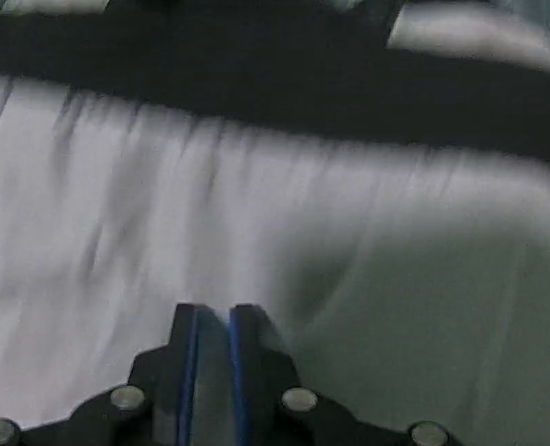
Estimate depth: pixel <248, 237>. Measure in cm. Looks like 10.9 cm.
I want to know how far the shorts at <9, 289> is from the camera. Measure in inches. Maybe 4.1 in.
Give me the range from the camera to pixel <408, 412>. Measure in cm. It's 10.3 cm away.
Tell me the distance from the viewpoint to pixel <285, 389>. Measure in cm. Depth: 8.3 cm.
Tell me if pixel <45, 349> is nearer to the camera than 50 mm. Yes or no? no
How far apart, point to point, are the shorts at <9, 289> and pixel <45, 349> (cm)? I get 2.1 cm.
